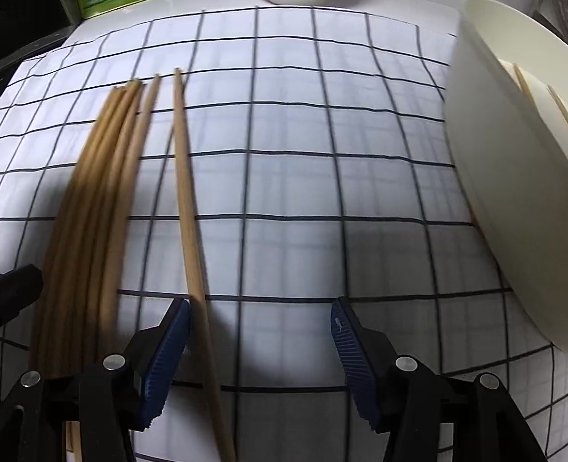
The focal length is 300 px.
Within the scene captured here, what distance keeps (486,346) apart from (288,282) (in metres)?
0.112

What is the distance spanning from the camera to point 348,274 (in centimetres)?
13.4

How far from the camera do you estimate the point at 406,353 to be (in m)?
0.120

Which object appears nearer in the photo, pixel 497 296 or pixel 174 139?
pixel 497 296

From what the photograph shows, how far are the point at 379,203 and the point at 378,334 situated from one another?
7.8 centimetres

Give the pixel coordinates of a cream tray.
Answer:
(549,197)

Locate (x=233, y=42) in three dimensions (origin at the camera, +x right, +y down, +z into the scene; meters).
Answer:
(-0.037, -0.149, 0.199)

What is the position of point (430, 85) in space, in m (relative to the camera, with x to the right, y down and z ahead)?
(0.118, -0.114, 0.195)

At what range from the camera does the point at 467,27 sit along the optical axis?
10.2cm

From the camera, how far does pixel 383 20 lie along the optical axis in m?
0.205

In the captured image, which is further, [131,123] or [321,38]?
[321,38]

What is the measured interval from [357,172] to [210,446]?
152 millimetres

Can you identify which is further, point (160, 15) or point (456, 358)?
point (160, 15)

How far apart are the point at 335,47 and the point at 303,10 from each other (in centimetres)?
5.0

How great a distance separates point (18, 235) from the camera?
0.133 meters

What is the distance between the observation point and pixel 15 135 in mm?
163

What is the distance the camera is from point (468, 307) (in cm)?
12.9

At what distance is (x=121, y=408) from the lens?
0.187 ft
